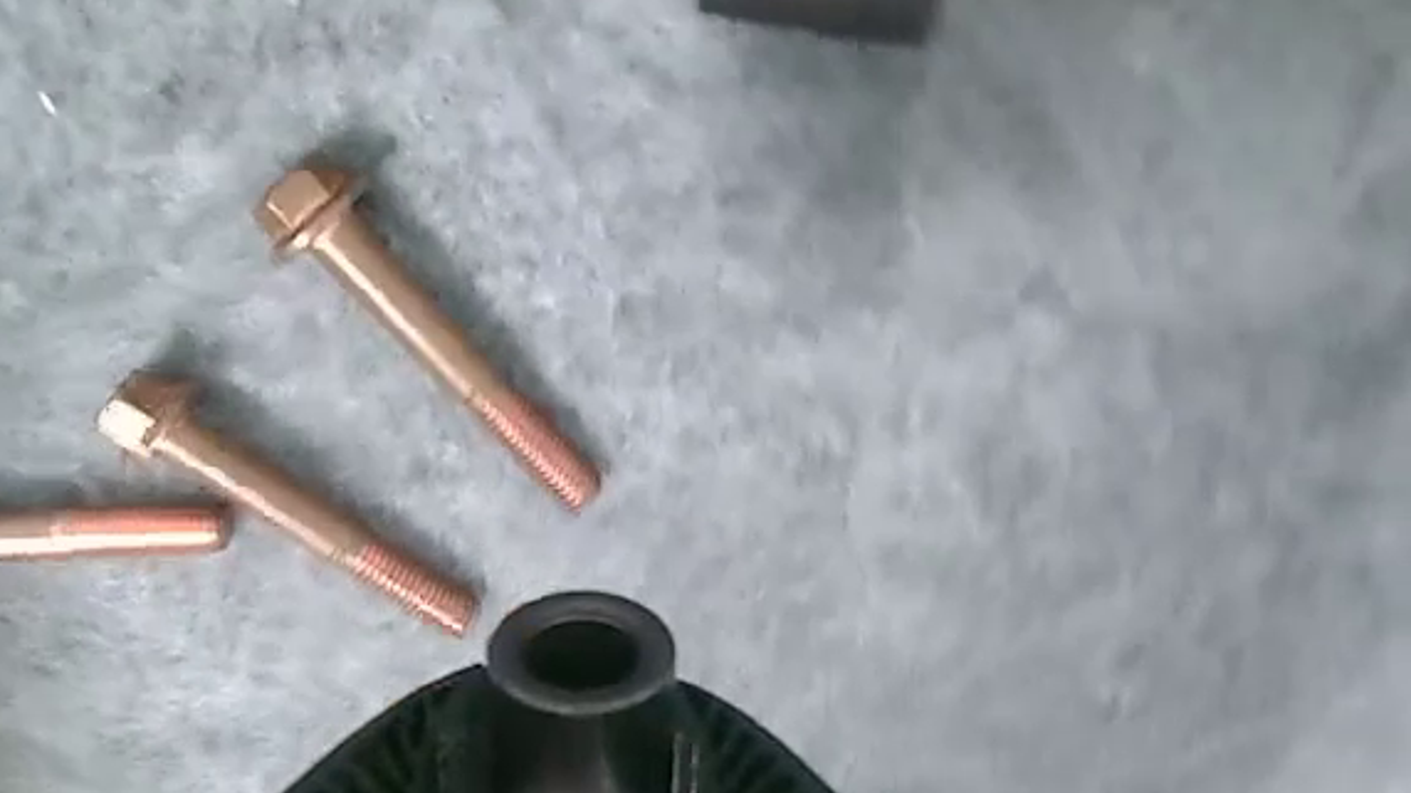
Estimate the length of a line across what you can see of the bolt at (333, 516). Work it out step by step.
True size ≈ 7.2 cm
Edges: (115, 393), (470, 593)
Size in pixels = √((470 − 115)² + (593 − 393)²) = 407 px
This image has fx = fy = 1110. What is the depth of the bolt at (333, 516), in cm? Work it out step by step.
Distance from the camera = focal length × true size ÷ size in pixels = 1110 × 7.2 ÷ 407 = 19.6 cm
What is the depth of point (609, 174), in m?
0.186
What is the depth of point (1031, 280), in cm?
19.4
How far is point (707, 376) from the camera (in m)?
0.202
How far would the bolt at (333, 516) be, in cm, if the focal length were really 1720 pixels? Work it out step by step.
Distance from the camera = focal length × true size ÷ size in pixels = 1720 × 7.2 ÷ 407 = 30.4 cm
